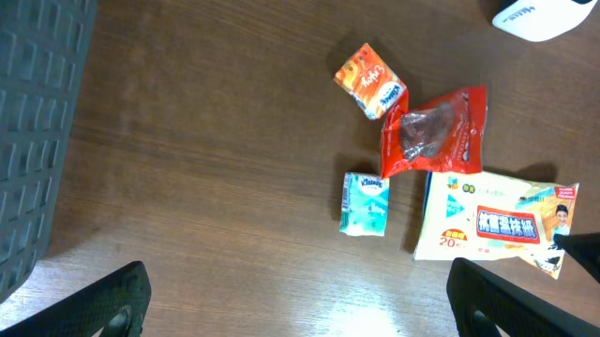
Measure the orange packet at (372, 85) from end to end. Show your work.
Actual span: about 7.4 cm
Edge pixels: (348, 59), (391, 106)
Span in pixels = sqrt((391 - 348)^2 + (106 - 59)^2) = 64 px
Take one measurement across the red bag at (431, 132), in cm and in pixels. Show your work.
Actual span: about 12.2 cm
Edge pixels: (382, 135), (483, 129)
Span in pixels = sqrt((483 - 382)^2 + (135 - 129)^2) = 101 px
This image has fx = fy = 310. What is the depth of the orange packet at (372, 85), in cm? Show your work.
Depth = focal length * actual span / span in pixels = 310 * 7.4 / 64 = 35.8 cm
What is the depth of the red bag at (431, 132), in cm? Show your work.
Depth = focal length * actual span / span in pixels = 310 * 12.2 / 101 = 37.4 cm
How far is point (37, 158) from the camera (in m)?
0.268
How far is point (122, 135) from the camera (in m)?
0.336
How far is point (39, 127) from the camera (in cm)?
26.0
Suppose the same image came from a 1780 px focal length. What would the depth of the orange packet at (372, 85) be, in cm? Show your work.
Depth = focal length * actual span / span in pixels = 1780 * 7.4 / 64 = 205.8 cm
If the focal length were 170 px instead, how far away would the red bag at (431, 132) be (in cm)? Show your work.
Depth = focal length * actual span / span in pixels = 170 * 12.2 / 101 = 20.5 cm
